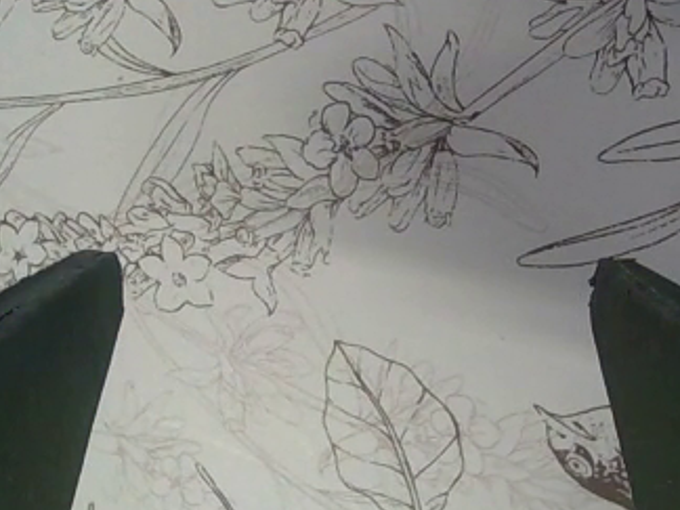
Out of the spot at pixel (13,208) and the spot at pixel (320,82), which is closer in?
spot at pixel (320,82)

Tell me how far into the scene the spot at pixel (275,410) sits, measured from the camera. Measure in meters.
0.214

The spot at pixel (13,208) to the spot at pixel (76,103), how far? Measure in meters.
0.037

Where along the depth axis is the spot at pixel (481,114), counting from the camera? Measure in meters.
0.187

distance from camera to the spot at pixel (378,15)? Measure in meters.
0.192

